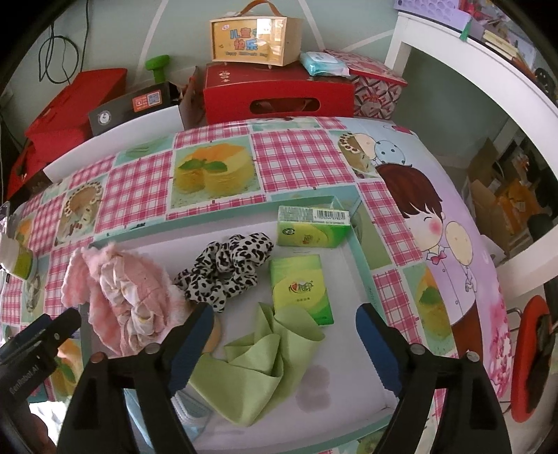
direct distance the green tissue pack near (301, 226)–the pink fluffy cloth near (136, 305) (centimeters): 14.7
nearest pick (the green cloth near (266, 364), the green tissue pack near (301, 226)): green cloth
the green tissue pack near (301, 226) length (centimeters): 6.5
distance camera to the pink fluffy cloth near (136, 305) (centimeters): 12.4
